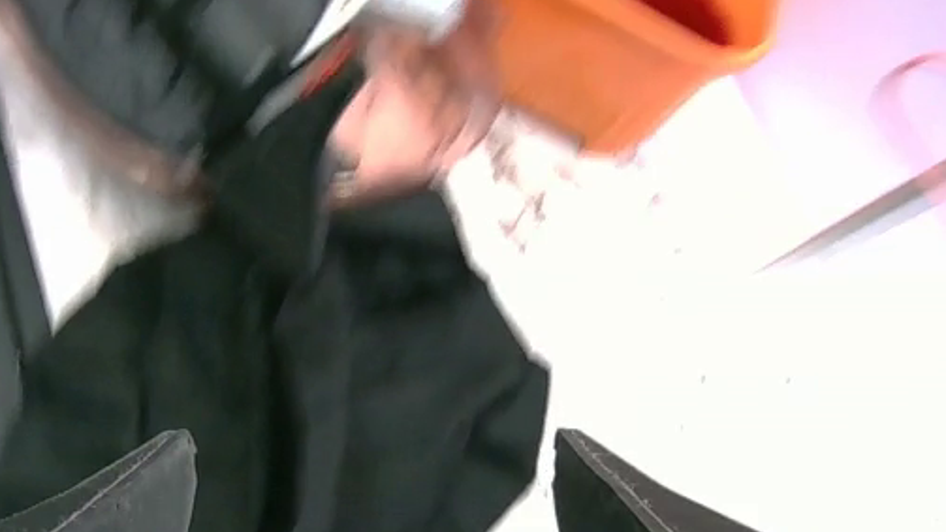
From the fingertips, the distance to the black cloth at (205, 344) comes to thirteen inches.
